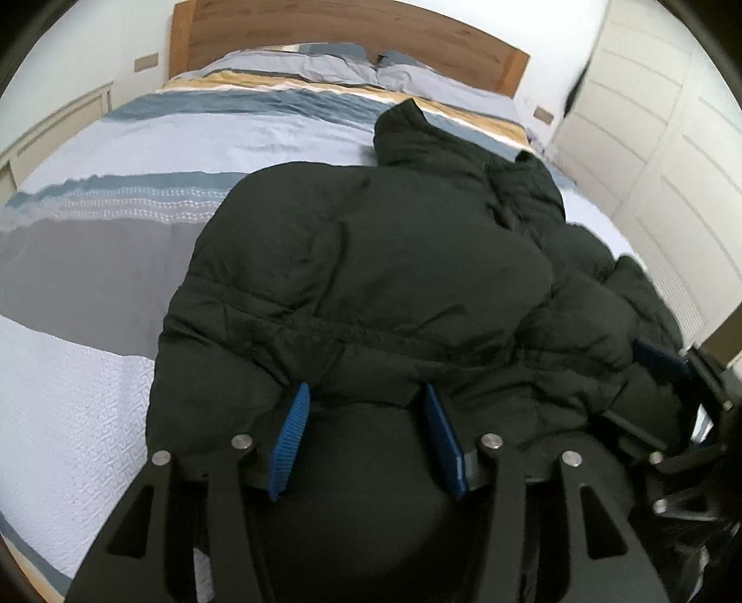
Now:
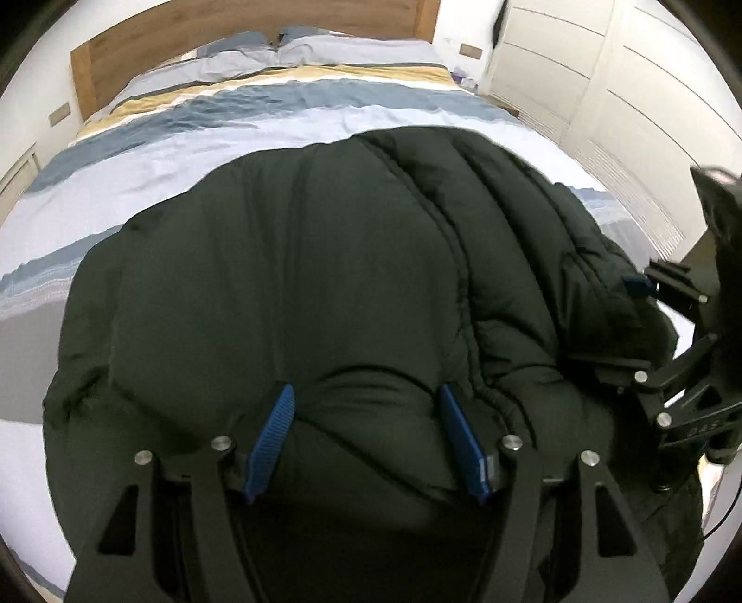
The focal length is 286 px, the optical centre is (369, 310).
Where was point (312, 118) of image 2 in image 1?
hidden
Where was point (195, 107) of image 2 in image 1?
[304, 98]
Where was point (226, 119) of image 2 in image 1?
[342, 118]
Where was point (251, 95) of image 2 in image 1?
[360, 105]
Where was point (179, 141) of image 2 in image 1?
[298, 121]
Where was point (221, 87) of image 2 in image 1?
[325, 88]
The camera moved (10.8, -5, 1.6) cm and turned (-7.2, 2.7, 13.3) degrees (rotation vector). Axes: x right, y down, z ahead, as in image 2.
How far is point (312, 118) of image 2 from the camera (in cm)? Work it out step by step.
Same point in image 1: hidden, so can't triangulate
Depth by eye ≈ 42.9 cm
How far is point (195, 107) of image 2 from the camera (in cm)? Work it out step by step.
Same point in image 1: (304, 98)
Lens distortion: too large to triangulate
Depth by eye ≈ 46.7 cm
